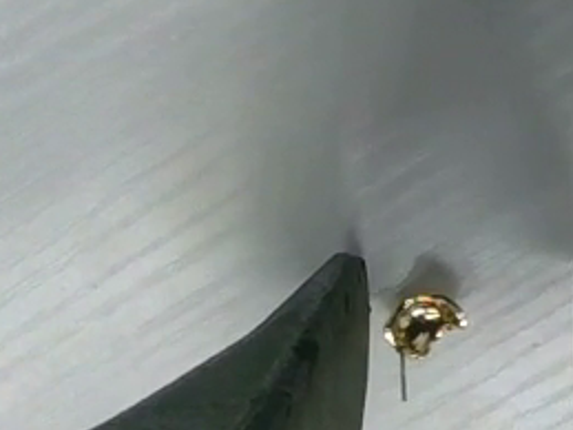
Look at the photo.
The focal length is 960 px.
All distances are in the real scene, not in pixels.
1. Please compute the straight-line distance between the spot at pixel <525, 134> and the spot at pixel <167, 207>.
Somewhere around 5.5 cm.
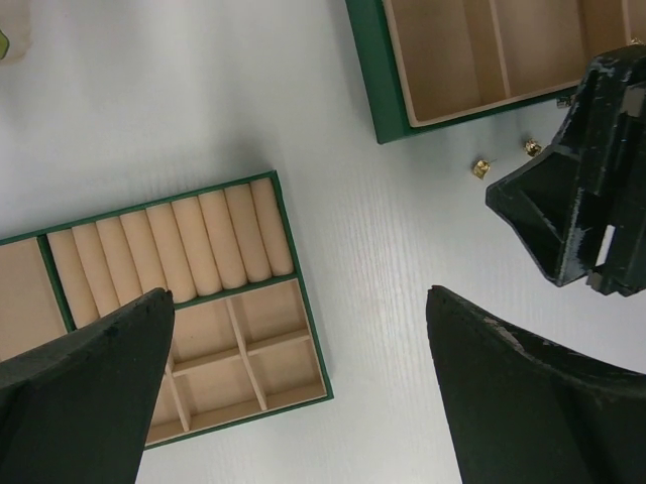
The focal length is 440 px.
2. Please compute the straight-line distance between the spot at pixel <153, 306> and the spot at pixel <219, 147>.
Somewhere around 17.4 cm.
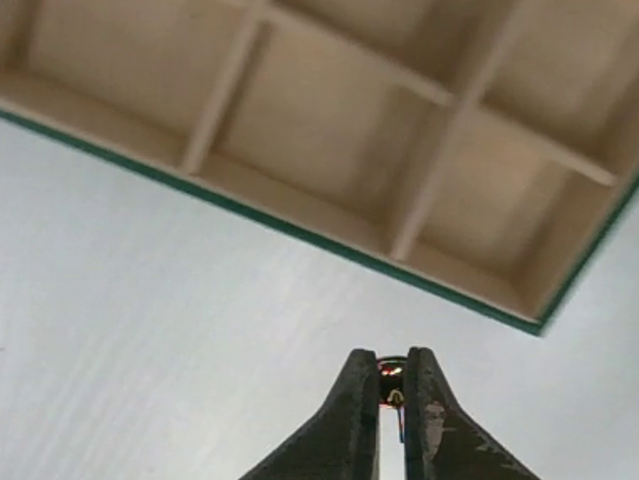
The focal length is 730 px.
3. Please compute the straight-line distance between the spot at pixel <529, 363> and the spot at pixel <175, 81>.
Somewhere around 13.1 cm.
